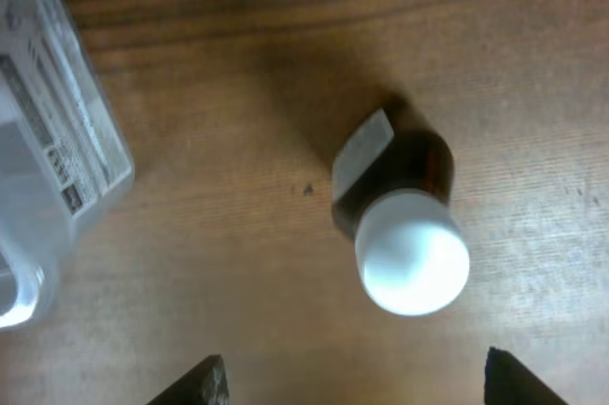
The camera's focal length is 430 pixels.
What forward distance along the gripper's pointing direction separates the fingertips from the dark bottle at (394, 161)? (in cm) 6.5 cm.
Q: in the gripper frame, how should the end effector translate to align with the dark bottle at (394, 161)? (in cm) Right: 1.8 cm, then up: 3.1 cm.
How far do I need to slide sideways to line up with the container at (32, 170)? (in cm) Left: 10.3 cm.
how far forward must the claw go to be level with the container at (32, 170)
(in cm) 6.2 cm.
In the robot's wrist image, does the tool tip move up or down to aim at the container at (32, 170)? Up.
